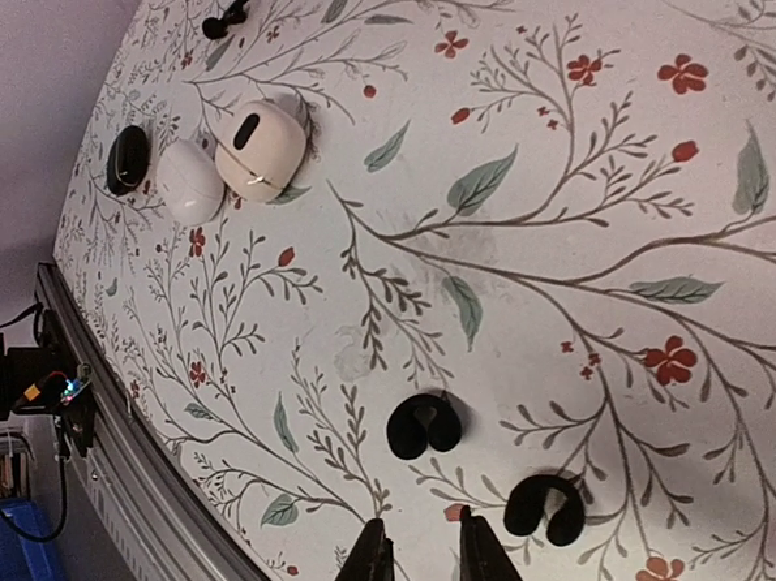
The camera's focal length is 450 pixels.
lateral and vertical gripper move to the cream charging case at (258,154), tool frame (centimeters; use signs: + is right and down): (-7.2, -7.1)
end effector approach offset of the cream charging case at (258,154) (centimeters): 13.2
